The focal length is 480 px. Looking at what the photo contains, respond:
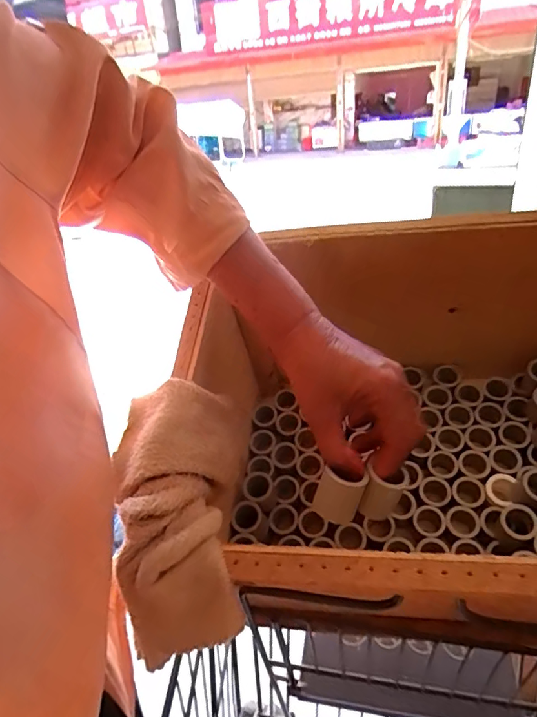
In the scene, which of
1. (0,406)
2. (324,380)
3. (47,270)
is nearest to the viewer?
(0,406)

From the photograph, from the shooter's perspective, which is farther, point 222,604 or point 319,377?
point 319,377

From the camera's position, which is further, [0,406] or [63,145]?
[63,145]

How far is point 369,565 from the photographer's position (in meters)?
0.275

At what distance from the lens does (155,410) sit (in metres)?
0.359

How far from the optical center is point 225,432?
1.200 feet

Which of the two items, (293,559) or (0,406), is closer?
(0,406)

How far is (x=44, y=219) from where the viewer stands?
9.91 inches

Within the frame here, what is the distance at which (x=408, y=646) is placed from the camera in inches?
21.03

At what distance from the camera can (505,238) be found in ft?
1.392

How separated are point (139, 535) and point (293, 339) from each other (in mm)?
160

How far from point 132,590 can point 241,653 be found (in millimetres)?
487

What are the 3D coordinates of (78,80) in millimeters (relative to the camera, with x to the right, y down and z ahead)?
(-112, -164, 281)

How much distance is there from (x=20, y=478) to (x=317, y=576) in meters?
0.171

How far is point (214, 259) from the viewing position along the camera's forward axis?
34.3 centimetres

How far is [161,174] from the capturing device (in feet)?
1.081

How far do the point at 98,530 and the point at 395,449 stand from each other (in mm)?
205

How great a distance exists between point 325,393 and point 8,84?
9.88 inches

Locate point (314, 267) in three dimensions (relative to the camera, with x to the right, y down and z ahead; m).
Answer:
(0.049, -0.096, 0.503)

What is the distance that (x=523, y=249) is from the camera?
42.6 centimetres

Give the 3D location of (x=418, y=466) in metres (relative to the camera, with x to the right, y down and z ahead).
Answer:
(0.164, 0.118, 0.521)

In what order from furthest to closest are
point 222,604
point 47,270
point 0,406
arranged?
point 222,604, point 47,270, point 0,406

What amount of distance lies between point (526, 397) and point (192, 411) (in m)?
0.398
